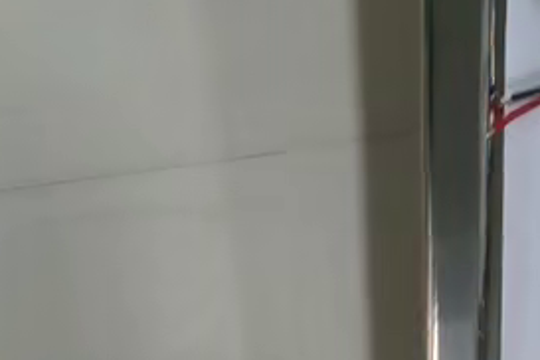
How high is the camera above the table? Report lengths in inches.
6.9
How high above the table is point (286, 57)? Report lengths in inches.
0.0
